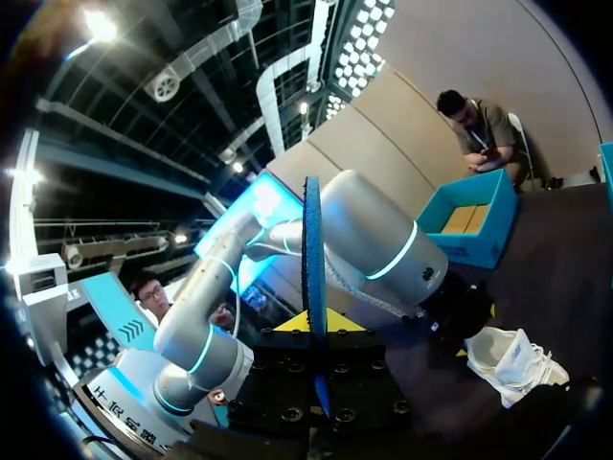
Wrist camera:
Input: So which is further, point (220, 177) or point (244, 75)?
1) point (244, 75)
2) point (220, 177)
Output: 2)
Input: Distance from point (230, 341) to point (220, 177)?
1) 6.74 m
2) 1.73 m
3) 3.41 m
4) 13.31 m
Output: 1)
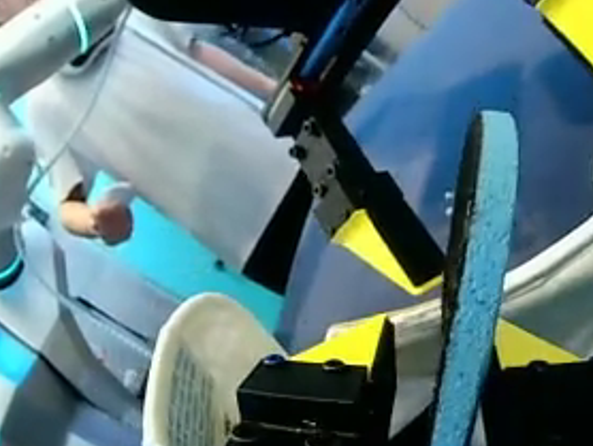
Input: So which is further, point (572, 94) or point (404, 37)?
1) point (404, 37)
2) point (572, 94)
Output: 1)
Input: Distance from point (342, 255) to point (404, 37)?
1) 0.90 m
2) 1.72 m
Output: 2)
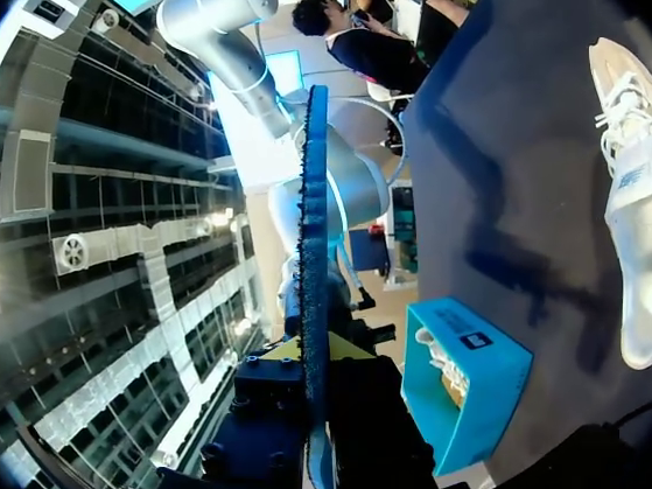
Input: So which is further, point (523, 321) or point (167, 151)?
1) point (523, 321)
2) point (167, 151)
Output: 2)
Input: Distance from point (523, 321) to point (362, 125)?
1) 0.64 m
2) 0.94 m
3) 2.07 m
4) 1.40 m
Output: 3)
